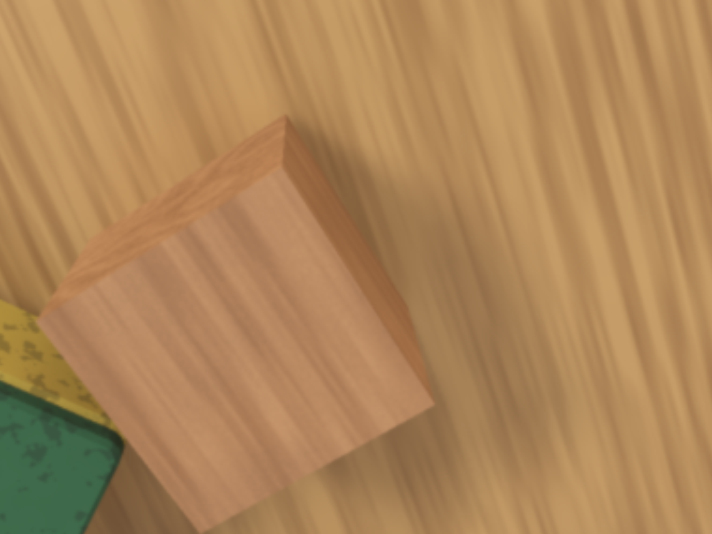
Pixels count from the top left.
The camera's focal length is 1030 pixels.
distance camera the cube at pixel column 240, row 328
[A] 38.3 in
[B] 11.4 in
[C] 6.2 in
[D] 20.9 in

[C]

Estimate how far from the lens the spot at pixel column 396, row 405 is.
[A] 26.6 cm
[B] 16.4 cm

[B]

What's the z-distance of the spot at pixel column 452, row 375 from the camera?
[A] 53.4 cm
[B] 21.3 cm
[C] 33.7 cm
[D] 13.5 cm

[B]

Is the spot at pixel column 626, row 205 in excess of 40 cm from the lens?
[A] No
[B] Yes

[A]

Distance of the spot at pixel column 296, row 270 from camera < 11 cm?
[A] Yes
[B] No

[B]

